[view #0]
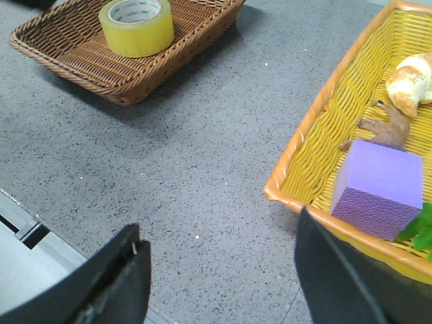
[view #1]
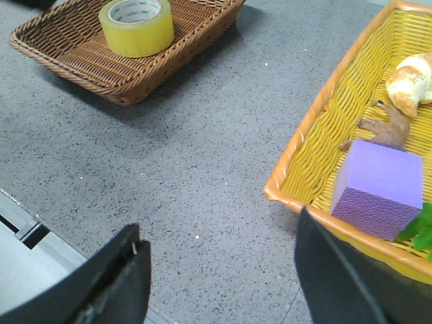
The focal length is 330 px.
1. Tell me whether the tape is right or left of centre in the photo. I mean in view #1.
Left
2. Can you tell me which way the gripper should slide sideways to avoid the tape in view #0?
Right
